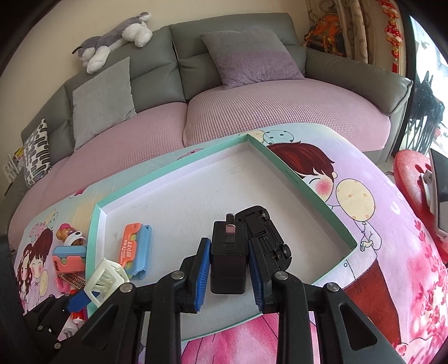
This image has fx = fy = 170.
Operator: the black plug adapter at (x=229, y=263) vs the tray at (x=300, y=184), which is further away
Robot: tray
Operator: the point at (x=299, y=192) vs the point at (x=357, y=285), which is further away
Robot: point at (x=299, y=192)
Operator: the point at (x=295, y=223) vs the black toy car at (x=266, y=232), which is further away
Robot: point at (x=295, y=223)
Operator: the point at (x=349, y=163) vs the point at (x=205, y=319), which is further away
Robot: point at (x=349, y=163)
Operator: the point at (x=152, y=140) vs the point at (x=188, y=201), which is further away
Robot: point at (x=152, y=140)
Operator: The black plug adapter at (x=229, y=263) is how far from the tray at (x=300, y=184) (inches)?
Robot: 5.1
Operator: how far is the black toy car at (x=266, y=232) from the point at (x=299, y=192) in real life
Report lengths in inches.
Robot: 3.0
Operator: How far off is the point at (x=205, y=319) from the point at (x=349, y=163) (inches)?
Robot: 11.0
